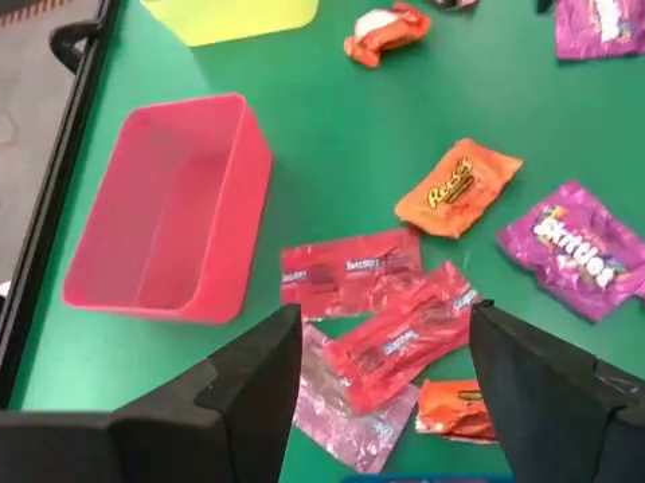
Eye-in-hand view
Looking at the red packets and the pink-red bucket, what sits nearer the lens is the red packets.
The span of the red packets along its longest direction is 10.7 cm.
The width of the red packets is 5.4 cm.
